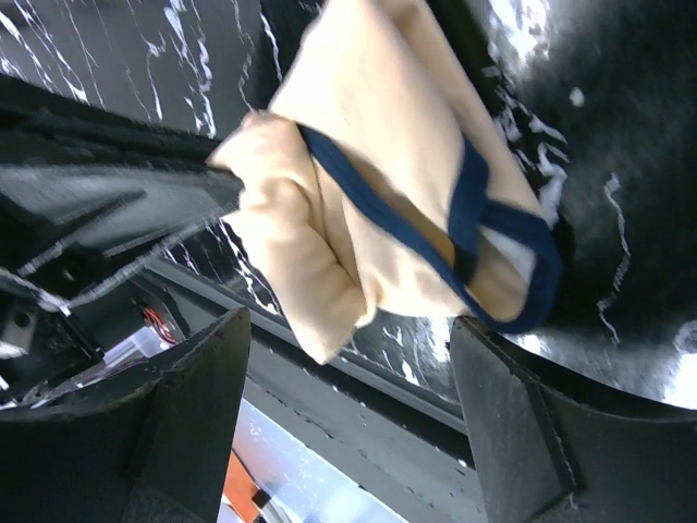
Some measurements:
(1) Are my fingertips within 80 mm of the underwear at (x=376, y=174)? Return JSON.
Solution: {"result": true}
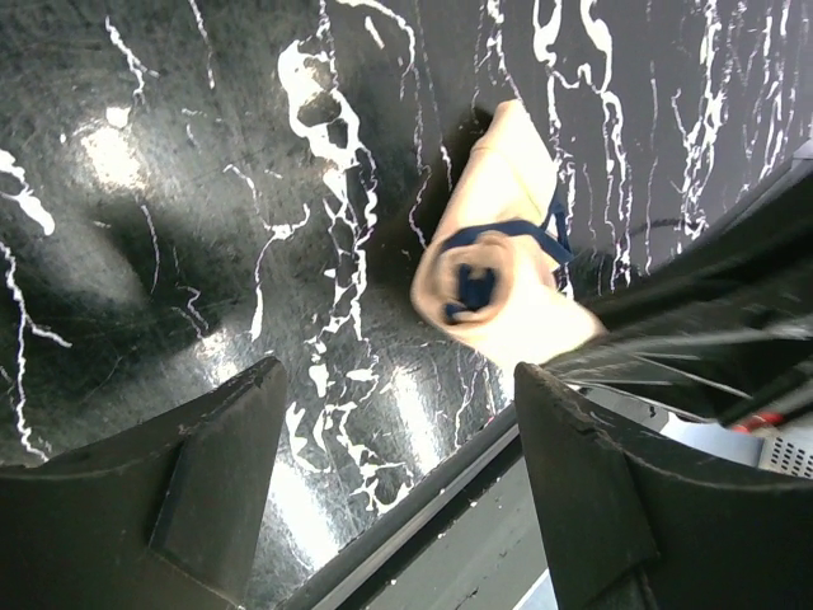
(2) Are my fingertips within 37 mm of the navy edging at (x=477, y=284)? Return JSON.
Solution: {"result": false}
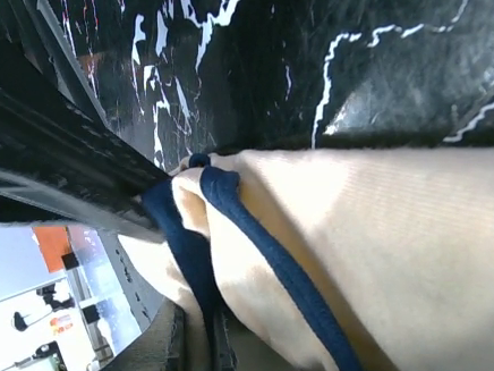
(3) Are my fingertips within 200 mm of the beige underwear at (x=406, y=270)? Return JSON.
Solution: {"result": true}
